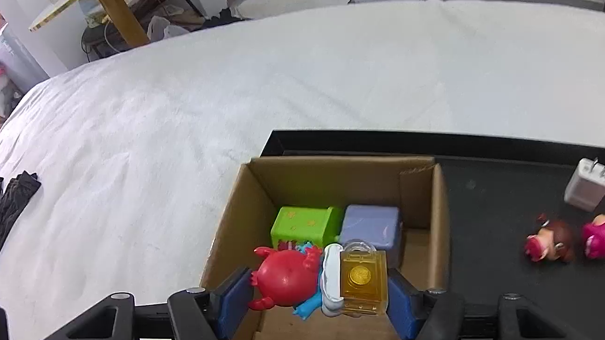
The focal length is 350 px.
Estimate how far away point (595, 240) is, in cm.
21.7
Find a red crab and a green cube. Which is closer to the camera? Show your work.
Red crab: pixel (284, 275), depth ≈ 12.2 cm
Green cube: pixel (302, 223), depth ≈ 27.0 cm
Depths: 12.2 < 27.0
Closer: red crab
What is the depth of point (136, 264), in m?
0.364
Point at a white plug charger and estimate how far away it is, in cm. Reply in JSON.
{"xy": [587, 187], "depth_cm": 23.7}
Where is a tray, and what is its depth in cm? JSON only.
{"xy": [525, 280], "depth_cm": 24.6}
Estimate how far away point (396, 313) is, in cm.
10.5
